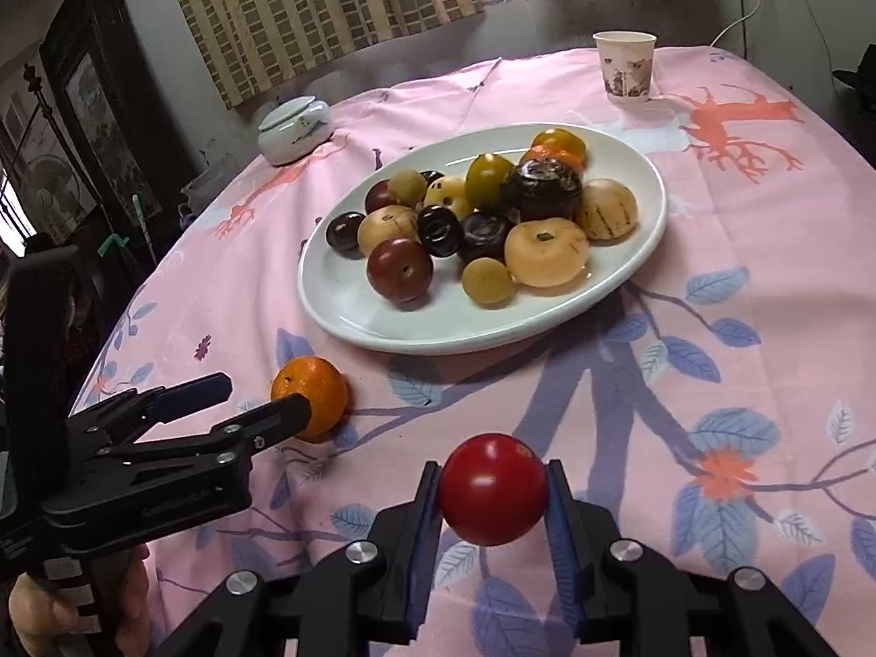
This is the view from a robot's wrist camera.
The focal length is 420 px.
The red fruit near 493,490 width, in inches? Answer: 1.2in
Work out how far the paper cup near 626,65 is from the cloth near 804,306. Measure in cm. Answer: 34.5cm
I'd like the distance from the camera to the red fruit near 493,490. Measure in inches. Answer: 4.0in
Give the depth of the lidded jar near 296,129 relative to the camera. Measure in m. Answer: 0.517m
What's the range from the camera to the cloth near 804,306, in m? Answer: 0.179m
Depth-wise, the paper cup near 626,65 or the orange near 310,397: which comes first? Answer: the orange
